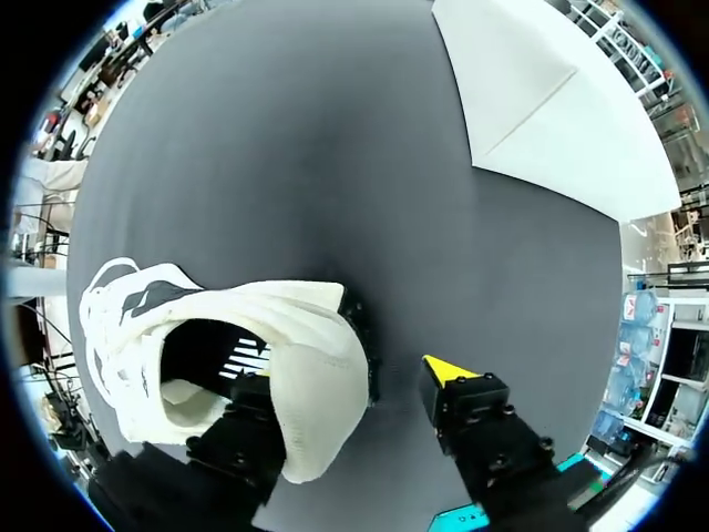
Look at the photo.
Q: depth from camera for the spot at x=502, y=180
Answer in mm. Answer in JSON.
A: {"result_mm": 182}
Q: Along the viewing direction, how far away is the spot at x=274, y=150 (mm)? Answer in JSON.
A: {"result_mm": 167}
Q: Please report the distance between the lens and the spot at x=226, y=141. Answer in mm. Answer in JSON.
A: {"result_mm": 164}
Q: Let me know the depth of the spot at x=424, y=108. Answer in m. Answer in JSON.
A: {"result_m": 0.179}
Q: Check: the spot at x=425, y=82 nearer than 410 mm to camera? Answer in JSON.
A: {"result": true}
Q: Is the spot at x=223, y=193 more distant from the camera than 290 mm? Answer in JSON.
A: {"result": false}
